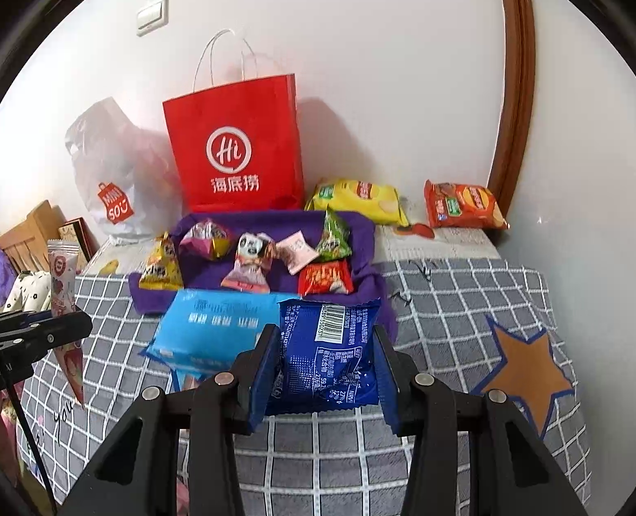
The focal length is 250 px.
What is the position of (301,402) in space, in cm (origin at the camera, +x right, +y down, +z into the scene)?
(-0.7, 5.9, 9.2)

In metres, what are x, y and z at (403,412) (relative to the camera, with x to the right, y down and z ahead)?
(0.025, 0.045, 0.060)

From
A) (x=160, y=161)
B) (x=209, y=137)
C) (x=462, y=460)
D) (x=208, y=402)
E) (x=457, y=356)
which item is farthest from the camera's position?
(x=160, y=161)

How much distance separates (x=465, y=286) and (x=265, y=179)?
36.5 cm

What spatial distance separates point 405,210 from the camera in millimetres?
509

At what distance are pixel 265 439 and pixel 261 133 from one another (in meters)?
0.41

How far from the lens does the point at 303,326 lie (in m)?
0.11

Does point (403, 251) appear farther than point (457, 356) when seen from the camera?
Yes

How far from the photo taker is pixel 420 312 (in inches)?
11.66

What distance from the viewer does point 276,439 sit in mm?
191

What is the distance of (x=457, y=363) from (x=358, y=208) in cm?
30.6

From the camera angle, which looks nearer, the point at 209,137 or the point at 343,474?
the point at 343,474

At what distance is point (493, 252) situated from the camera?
0.40 metres

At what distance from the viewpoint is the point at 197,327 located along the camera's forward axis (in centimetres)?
22.7

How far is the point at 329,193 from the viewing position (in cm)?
46.1

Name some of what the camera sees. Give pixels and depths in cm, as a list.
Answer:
- yellow chip bag (356,198): 45.8 cm
- blue snack packet (327,352): 10.0 cm
- blue tissue pack (213,329): 22.5 cm

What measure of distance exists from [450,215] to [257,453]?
0.49m

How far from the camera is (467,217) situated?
0.44 m
